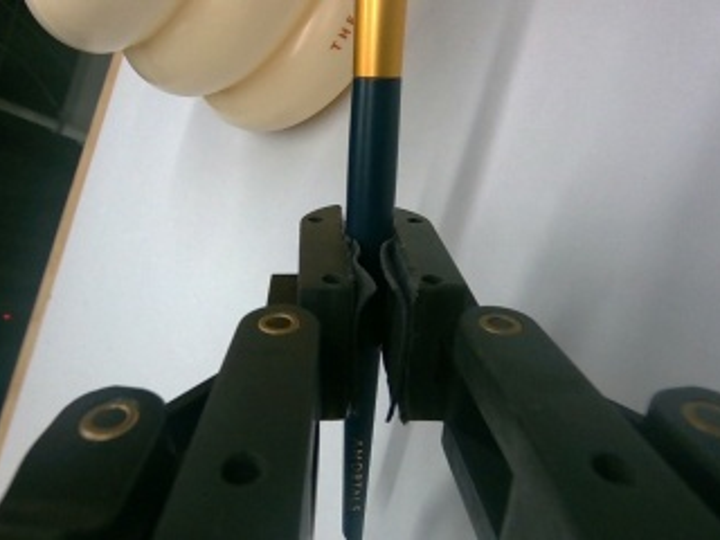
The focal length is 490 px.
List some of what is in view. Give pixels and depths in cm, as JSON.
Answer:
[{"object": "dark blue pencil", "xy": [372, 145], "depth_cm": 8.2}, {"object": "cream ribbed holder", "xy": [221, 57], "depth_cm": 15.1}]

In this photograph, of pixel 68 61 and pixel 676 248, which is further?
pixel 68 61

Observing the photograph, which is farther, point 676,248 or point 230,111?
point 230,111

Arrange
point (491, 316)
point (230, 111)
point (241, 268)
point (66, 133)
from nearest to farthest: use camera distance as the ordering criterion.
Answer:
point (491, 316) < point (230, 111) < point (241, 268) < point (66, 133)

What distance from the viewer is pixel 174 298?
23.9 centimetres

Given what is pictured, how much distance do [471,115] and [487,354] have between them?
0.326 feet

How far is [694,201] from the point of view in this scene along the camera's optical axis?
0.11 meters

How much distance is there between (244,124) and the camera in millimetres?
192

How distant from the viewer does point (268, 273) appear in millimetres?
193

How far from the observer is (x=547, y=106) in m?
0.13

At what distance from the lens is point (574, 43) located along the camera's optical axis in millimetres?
130

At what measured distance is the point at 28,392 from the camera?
0.36m

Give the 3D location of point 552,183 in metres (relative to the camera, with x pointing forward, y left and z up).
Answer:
(0.126, -0.048, 0.022)

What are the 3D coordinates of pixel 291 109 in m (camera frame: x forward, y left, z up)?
(0.177, 0.025, 0.059)

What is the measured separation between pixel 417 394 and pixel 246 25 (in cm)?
12.0

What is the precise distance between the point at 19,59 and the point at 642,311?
175.2 centimetres

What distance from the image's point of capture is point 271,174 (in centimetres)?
20.6

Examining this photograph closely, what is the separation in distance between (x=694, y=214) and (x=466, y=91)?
7.1cm
